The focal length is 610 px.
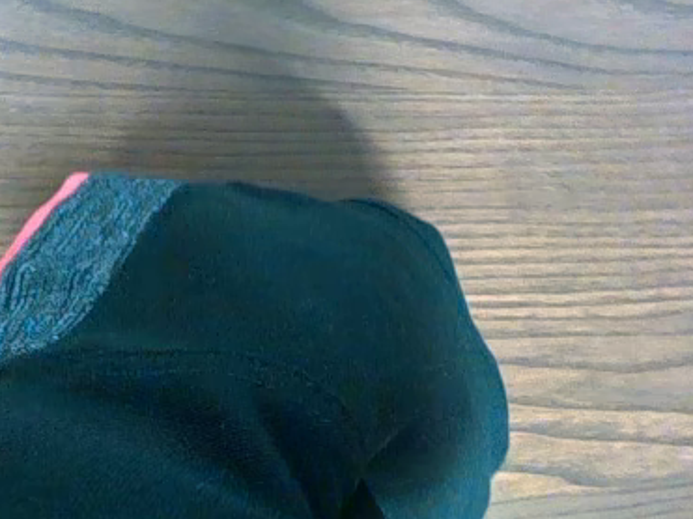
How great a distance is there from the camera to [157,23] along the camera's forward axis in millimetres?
271

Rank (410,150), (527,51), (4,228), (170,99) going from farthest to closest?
(527,51) → (410,150) → (170,99) → (4,228)

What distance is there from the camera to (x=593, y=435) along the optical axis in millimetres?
289

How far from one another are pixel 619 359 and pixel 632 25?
0.17 m

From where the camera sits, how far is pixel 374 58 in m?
0.29

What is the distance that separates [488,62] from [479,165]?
0.05 meters

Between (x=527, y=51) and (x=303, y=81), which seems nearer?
(x=303, y=81)

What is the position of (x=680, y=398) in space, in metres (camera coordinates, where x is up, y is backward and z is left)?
(-0.066, -0.302, -0.157)

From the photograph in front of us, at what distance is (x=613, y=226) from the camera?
308 millimetres

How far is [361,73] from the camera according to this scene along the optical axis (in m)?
0.29

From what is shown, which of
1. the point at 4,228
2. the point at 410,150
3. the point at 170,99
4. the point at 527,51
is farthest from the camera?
the point at 527,51

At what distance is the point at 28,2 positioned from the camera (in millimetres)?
259

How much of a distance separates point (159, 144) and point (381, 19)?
123mm

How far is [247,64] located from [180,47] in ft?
0.10

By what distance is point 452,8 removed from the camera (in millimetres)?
306

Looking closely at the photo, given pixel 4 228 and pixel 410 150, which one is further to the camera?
pixel 410 150

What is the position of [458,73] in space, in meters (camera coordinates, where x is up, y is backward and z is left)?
(0.089, -0.302, -0.053)

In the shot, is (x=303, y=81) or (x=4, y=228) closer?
(x=4, y=228)

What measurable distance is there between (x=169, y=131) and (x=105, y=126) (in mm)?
28

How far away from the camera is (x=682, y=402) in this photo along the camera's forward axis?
30.2 centimetres

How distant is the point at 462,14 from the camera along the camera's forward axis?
1.008 feet

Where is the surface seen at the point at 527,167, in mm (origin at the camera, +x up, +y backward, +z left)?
(44, -302, -85)
